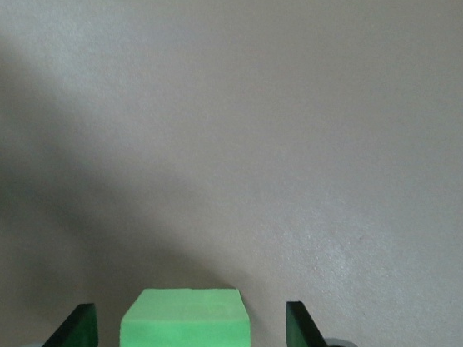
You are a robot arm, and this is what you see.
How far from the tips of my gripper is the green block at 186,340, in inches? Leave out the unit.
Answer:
0.8
